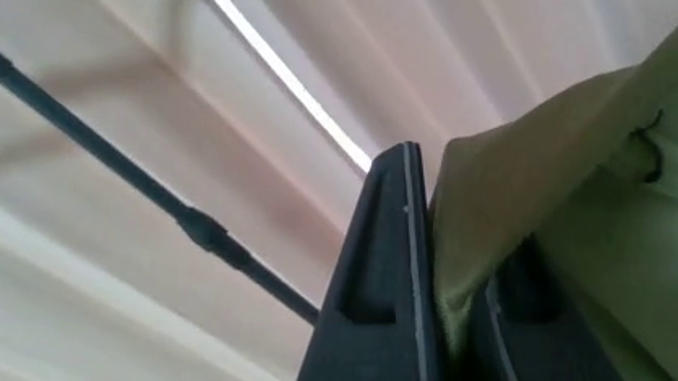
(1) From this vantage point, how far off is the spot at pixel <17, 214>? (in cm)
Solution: About 73.8 cm
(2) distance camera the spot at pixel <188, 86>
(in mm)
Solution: About 741 mm
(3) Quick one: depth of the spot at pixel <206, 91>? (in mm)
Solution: About 739 mm
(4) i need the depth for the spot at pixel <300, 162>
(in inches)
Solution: About 32.0 in
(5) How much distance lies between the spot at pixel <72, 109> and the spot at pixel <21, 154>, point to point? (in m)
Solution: About 0.108 m
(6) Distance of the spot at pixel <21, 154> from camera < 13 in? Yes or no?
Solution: No
